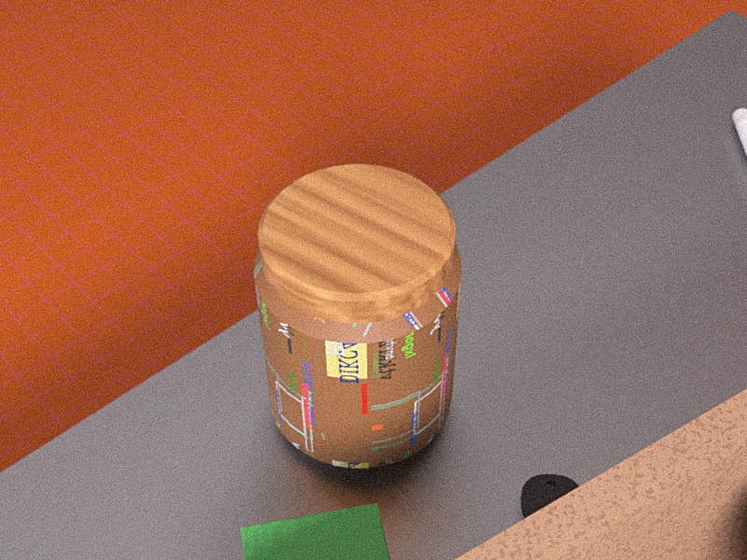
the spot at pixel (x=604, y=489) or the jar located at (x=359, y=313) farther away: jar located at (x=359, y=313)
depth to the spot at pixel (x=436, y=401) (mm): 415
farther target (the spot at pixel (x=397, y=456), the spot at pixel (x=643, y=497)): spot at pixel (x=397, y=456)
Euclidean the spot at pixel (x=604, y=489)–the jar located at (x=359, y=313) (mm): 111
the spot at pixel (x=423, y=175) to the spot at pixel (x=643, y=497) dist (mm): 1256
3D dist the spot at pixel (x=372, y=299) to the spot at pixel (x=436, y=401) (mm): 75
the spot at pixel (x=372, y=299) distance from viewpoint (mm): 356
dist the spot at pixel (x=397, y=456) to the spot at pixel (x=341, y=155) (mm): 1158
